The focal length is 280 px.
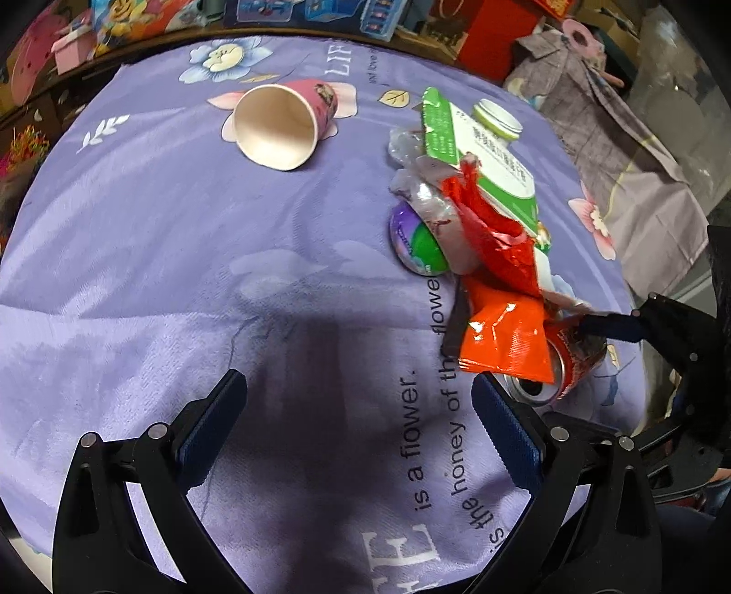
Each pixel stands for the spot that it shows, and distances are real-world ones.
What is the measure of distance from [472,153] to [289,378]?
7.59 inches

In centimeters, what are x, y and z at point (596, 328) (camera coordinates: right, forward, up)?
(17.2, 14.8, -2.3)

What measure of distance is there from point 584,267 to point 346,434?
1.197ft

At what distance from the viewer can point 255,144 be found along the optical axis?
0.20 meters

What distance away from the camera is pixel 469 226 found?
0.394ft

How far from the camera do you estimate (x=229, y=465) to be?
0.376ft

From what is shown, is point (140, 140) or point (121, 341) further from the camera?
point (140, 140)

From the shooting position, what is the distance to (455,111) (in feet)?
0.57

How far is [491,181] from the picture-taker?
18.5 cm

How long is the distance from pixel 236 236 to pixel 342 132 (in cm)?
16.6

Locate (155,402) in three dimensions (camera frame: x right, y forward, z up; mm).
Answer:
(-108, 114, -57)

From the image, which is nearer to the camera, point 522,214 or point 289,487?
point 289,487

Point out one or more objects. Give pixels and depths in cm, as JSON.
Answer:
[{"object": "green-white carton", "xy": [484, 155], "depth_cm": 18.4}, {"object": "orange wrapper", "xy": [507, 338], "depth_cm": 13.7}, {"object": "red wrapper", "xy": [494, 228], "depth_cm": 11.2}]

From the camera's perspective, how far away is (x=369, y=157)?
0.803 feet

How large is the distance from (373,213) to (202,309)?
14.2 cm

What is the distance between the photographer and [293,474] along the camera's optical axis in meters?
0.12

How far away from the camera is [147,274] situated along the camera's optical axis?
0.476 feet

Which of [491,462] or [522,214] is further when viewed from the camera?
[522,214]
